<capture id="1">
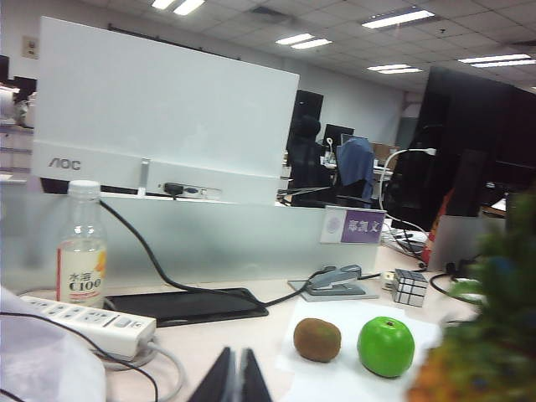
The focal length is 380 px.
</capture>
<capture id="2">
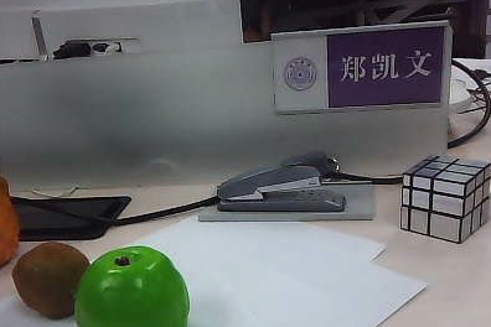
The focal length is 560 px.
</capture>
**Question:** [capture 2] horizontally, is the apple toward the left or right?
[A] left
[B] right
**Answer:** A

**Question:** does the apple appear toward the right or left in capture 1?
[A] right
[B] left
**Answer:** A

